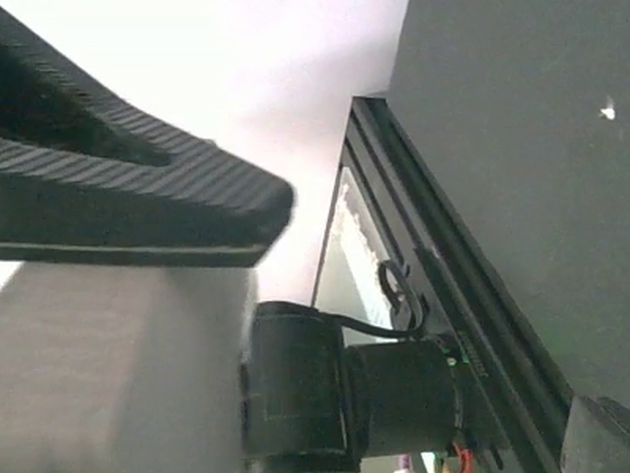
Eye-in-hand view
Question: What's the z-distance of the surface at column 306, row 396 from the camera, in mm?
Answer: 304

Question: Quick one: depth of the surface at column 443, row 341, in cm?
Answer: 35.4

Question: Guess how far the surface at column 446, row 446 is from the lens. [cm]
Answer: 34.2

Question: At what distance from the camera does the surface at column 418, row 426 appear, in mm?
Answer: 328

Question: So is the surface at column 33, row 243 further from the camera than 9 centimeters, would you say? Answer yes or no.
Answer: No.

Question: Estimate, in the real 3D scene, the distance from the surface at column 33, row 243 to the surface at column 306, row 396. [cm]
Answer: 25.4

